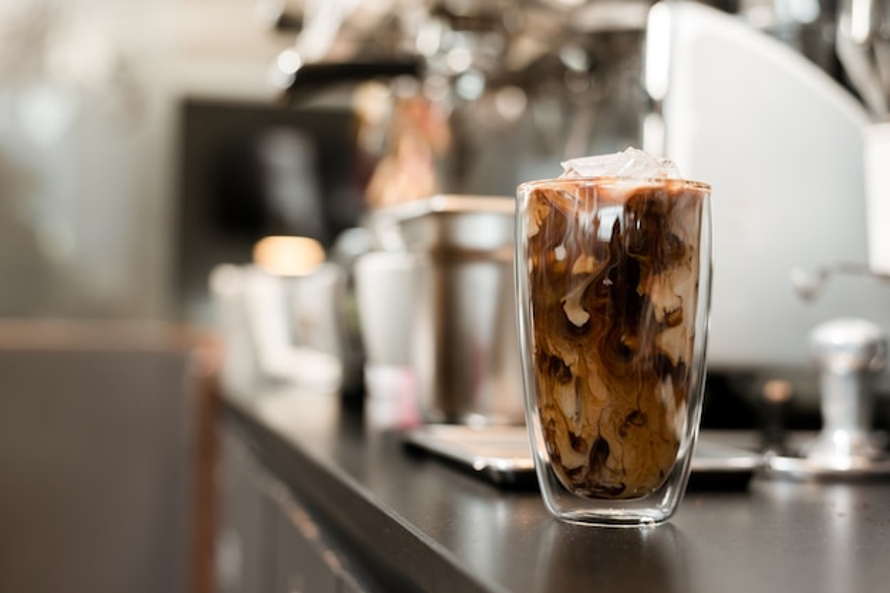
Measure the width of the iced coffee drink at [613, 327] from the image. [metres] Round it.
I'd put it at 0.08 metres.
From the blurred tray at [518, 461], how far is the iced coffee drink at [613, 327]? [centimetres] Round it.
It comes to 16 centimetres.
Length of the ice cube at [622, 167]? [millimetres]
I'd guess 49 millimetres.
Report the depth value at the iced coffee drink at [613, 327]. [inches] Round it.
31 inches or so.
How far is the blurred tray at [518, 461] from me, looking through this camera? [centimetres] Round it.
I'd estimate 92 centimetres.
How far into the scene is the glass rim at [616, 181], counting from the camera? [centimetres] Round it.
I'd say 77 centimetres.
